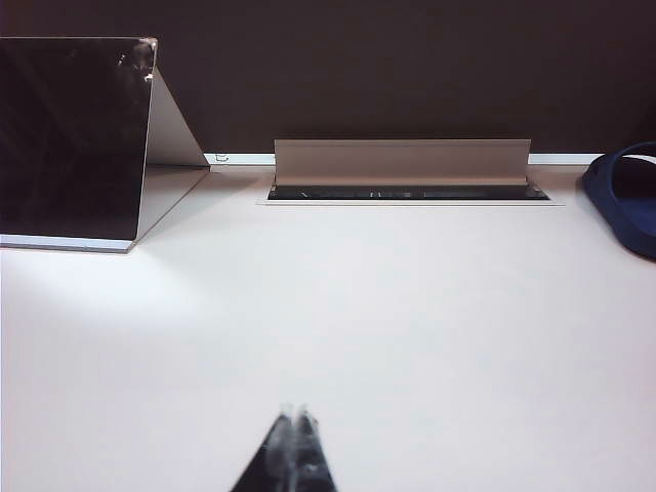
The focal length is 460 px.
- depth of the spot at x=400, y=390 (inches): 12.4
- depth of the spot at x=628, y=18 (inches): 23.3
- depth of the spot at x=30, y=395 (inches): 12.6
